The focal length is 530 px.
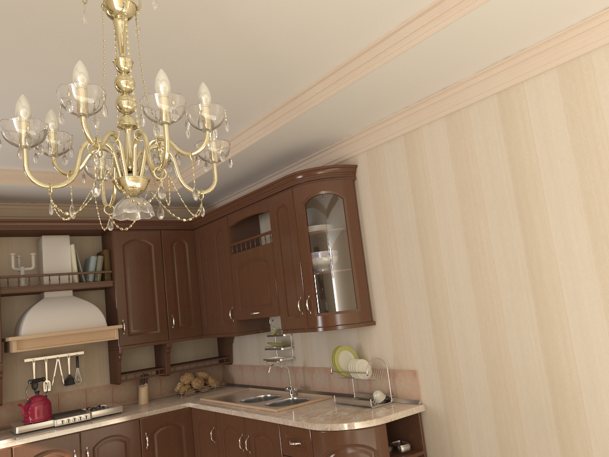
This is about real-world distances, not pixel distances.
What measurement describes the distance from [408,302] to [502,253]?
67 centimetres

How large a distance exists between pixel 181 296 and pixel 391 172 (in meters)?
2.23

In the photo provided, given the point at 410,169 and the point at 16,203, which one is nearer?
the point at 410,169

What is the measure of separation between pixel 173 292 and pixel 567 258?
10.2ft

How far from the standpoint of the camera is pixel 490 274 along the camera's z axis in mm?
2633

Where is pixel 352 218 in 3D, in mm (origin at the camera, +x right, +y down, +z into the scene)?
(307, -66, 3342)

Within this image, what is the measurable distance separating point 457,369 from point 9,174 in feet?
10.3

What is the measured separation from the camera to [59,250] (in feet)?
13.4

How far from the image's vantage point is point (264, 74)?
2605 millimetres

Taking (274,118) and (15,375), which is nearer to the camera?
(274,118)

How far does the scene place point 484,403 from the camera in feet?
8.73

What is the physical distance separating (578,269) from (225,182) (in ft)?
8.85

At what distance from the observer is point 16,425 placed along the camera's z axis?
11.7 feet

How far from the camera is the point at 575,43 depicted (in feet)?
7.47

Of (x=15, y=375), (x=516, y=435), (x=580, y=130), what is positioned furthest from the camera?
(x=15, y=375)

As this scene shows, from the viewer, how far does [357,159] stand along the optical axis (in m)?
3.40

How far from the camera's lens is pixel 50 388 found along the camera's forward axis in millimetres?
4028

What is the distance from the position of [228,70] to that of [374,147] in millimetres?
1130

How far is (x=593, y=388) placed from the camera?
88.1 inches

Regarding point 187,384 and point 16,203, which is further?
point 187,384

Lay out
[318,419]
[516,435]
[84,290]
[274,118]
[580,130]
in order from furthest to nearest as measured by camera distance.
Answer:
[84,290] → [274,118] → [318,419] → [516,435] → [580,130]

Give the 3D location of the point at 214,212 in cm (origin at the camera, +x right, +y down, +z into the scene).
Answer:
(-73, -13, 428)

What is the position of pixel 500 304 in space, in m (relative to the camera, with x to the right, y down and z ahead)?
(0.96, 0.37, 2.59)
